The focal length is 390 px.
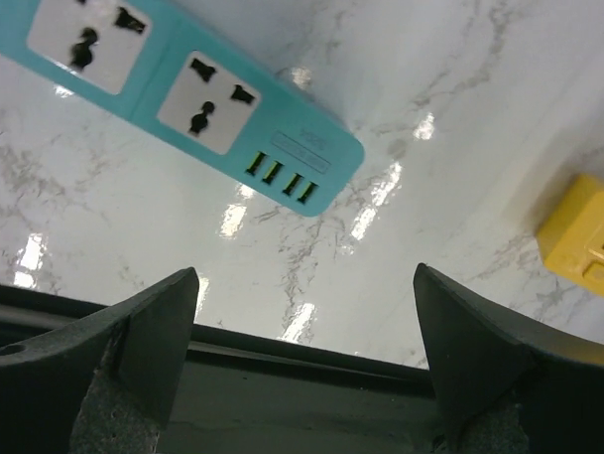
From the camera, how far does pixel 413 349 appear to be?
0.345 metres

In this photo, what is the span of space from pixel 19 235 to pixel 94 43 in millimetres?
125

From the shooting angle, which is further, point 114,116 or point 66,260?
point 66,260

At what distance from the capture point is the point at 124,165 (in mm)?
204

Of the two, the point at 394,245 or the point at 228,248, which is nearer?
the point at 228,248

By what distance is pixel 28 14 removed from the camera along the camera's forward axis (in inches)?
5.42

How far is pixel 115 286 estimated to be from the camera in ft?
0.796

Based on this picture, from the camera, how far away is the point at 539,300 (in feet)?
1.142

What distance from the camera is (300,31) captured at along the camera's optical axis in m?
0.188

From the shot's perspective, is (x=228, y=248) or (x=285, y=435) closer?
(x=228, y=248)

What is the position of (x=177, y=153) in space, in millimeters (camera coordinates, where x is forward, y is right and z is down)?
(207, -66, -39)

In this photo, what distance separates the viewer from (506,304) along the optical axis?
340 millimetres

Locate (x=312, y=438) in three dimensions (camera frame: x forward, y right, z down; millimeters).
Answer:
(379, 11, 208)

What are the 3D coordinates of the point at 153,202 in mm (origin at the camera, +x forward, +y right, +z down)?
(219, -83, -14)

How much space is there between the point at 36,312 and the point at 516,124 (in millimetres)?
324

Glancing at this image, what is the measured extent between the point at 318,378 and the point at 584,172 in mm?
263

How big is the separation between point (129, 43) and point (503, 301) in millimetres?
335

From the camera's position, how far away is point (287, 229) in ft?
0.813

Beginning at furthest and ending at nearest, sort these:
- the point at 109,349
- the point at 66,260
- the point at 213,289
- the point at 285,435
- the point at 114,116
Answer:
the point at 285,435, the point at 213,289, the point at 66,260, the point at 114,116, the point at 109,349

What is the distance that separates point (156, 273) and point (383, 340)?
0.193m

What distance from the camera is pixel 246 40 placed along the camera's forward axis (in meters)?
0.185

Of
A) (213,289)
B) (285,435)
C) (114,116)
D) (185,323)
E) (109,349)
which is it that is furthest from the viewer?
(285,435)

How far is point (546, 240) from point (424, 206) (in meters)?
0.093
